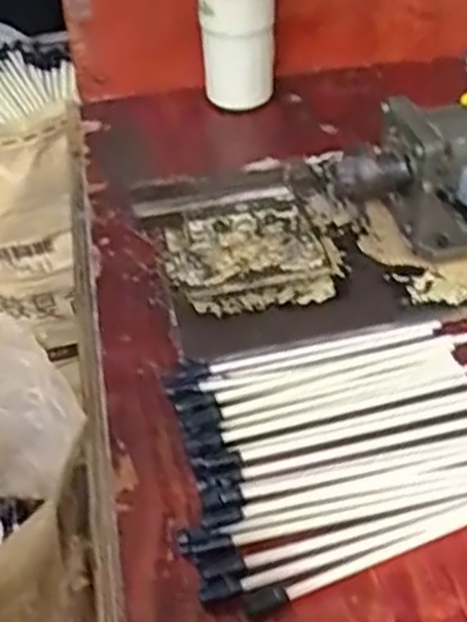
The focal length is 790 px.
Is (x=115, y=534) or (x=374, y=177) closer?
(x=115, y=534)

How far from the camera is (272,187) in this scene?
63.6 centimetres

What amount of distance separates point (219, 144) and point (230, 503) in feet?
1.702

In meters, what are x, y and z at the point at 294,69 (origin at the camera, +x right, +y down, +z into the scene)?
(0.075, -0.296, 0.958)

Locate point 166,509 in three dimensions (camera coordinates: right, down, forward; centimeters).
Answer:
(-4.1, 12.1, 49.0)

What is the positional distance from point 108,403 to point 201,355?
0.247 feet

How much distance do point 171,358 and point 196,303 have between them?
0.049m

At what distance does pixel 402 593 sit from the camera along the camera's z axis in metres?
0.440

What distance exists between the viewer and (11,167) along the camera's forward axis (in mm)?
941

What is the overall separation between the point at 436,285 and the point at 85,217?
326mm

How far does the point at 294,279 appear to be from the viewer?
616mm

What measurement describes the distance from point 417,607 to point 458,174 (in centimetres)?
33.2

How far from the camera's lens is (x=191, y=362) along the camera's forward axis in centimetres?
58.0

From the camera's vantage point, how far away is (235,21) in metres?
0.796

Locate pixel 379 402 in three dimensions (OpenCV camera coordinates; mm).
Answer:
(99, 62, 540)

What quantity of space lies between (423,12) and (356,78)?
0.370 ft

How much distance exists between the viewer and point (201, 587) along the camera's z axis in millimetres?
445

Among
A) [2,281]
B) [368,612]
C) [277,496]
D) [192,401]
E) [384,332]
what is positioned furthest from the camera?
[2,281]

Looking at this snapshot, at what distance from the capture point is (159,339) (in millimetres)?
610

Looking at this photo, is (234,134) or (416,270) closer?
(416,270)

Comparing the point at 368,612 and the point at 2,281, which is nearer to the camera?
the point at 368,612

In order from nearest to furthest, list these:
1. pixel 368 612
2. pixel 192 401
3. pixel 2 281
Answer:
pixel 368 612
pixel 192 401
pixel 2 281

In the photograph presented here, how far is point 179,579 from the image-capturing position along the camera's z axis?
0.451 metres
